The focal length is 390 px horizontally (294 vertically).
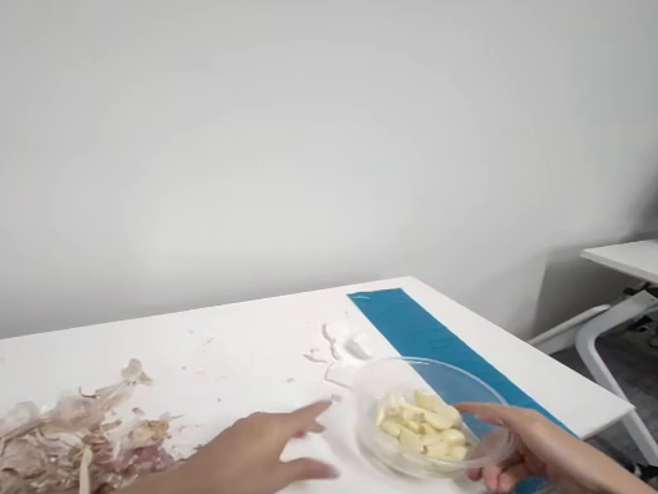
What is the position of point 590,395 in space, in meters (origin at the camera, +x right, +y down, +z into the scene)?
(0.315, 0.239, 0.497)

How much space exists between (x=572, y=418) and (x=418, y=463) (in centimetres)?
23.8

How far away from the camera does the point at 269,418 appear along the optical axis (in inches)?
11.49

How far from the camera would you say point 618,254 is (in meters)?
1.15

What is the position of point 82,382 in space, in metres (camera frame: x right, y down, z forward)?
(-0.268, 0.196, 0.401)

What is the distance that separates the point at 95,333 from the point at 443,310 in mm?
515

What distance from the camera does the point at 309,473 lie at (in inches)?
11.00

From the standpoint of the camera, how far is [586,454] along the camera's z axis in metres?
0.29

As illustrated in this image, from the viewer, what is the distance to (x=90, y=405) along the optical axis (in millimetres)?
352

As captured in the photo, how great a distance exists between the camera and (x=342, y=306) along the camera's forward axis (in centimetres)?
62.4

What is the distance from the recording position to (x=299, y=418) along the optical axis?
30.4 centimetres

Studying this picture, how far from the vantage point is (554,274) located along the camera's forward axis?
131.6cm

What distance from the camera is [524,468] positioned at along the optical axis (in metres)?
0.34

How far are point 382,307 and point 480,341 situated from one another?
6.03 inches

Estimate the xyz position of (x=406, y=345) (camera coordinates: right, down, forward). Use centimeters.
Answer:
(10.7, 18.3, 55.4)
